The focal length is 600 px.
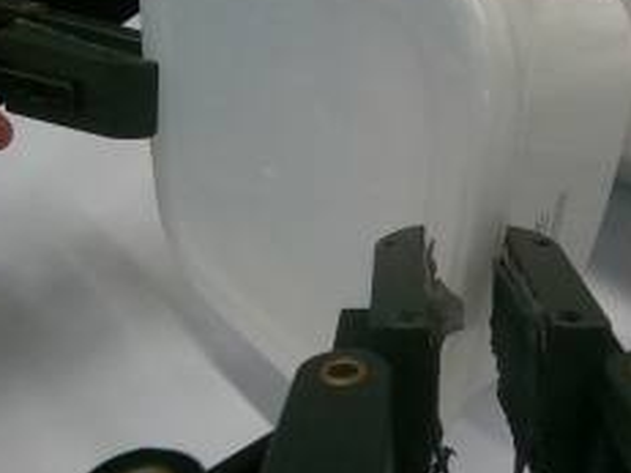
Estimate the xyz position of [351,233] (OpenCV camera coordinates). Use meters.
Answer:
(0.010, -0.001, 0.154)

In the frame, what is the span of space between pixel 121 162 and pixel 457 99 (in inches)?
11.70

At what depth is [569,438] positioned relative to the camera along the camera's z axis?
0.07m

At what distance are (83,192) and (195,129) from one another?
0.19 metres

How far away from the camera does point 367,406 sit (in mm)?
64

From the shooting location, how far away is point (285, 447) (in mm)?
58

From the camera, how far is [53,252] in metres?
0.33

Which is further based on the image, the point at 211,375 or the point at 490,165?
the point at 211,375

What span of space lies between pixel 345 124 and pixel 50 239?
0.819ft

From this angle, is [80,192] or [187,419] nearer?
[187,419]

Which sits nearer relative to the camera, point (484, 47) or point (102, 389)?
point (484, 47)

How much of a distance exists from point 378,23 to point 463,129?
0.03 metres

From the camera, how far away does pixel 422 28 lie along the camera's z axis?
0.329 ft

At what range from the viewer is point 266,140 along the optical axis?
173 mm

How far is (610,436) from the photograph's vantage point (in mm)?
65

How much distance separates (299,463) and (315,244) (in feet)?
0.39

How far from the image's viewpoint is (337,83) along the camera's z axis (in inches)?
5.36

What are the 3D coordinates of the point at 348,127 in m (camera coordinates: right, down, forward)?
(0.008, -0.025, 0.139)

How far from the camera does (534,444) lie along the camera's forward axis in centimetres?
7.6

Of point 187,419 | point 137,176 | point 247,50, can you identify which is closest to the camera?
point 247,50

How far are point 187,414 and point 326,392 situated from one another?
183 mm

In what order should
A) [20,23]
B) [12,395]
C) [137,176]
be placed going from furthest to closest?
[137,176], [12,395], [20,23]

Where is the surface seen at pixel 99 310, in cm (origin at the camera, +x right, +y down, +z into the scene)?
(-9.7, 3.4, 29.1)
